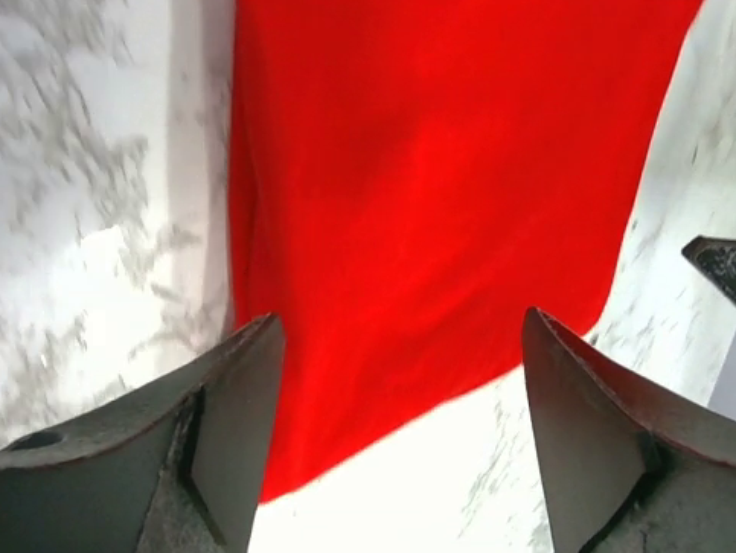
From the camera, how far is pixel column 169, row 552?
3.2 inches
Estimate the real-world distance between pixel column 112, row 23 and pixel column 169, row 552.
5.0 inches
What's the depth of pixel column 177, row 230 in this frame?
7.3 inches
